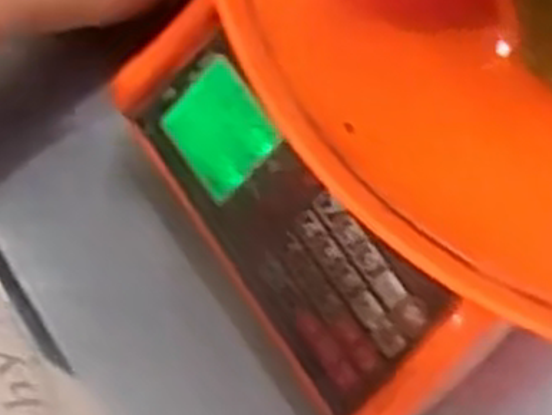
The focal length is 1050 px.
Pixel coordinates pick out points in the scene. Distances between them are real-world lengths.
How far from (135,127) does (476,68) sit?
198mm

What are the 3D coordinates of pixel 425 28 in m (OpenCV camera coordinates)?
(0.068, -0.082, 0.474)

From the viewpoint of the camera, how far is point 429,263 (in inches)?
17.42

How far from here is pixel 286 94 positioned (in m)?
0.484

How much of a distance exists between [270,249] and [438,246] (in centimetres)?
11.8

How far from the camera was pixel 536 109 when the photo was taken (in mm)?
460

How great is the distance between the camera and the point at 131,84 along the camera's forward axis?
571 mm

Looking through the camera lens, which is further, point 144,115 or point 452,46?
point 144,115

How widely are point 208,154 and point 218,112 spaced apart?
2.3 centimetres

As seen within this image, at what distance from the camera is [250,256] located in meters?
0.543

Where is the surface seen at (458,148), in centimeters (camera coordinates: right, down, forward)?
(8.1, -2.6, 46.5)

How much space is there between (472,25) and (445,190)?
0.251 feet

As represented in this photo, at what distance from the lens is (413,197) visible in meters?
0.468

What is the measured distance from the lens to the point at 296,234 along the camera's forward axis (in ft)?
1.716

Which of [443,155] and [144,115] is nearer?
[443,155]

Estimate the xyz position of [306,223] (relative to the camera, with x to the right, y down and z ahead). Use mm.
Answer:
(15, 7, 519)

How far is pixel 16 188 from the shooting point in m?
0.606

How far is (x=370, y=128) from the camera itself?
0.470 metres

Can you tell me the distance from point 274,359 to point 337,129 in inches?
5.28

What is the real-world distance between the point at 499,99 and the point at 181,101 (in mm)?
175
